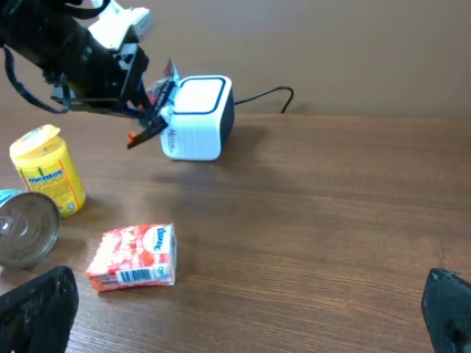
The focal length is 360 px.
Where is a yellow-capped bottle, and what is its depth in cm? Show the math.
Position in the image: (40, 157)
Edge pixels: (29, 131), (68, 215)
Size in the image = sqrt((68 - 29)**2 + (215 - 131)**2) = 93 px
Real size ~ 10.4 cm
Depth = focal length * real size / size in the image = 360 * 10.4 / 93 = 40.3 cm
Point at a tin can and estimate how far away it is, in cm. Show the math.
Position in the image: (13, 219)
Edge pixels: (6, 267), (18, 189)
Size in the image = sqrt((18 - 6)**2 + (267 - 189)**2) = 79 px
Real size ~ 7.4 cm
Depth = focal length * real size / size in the image = 360 * 7.4 / 79 = 33.7 cm
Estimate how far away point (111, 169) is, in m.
0.519
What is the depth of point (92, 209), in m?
0.435
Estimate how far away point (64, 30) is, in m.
0.316
